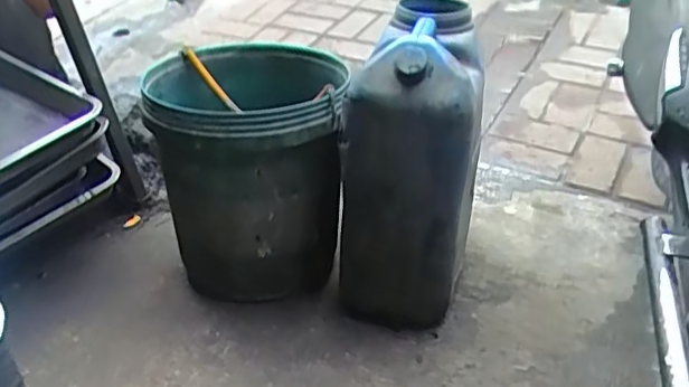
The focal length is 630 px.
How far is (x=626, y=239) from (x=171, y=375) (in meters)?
0.86

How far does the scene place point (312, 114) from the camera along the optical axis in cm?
87.1

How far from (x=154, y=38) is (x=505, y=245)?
1492mm

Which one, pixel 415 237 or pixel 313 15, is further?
pixel 313 15

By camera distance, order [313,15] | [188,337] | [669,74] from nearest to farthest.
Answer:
[188,337] < [669,74] < [313,15]

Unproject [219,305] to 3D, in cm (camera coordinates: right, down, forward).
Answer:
(-20.3, 18.3, 103.2)

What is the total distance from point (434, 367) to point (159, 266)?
0.52 meters

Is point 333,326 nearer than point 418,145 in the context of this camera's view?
No

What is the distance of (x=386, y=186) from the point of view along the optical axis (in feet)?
2.83

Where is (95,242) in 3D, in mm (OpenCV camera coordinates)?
(-458, 90, 1169)

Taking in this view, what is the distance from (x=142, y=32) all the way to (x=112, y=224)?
120.9 cm

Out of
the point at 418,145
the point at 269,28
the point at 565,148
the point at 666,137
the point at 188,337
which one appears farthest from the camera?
the point at 269,28

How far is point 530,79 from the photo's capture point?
206.8cm

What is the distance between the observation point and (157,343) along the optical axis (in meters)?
0.94

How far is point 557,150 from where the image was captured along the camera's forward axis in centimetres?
153.8

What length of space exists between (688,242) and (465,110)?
299 mm

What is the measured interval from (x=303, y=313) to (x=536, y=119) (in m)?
1.00

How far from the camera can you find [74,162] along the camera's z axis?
3.455ft

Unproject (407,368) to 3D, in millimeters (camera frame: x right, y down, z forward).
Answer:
(90, 250, 907)

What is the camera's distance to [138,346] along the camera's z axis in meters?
0.94

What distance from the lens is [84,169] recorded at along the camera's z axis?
1083 millimetres

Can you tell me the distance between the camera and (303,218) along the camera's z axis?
96.3 cm

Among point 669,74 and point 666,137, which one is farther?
point 669,74
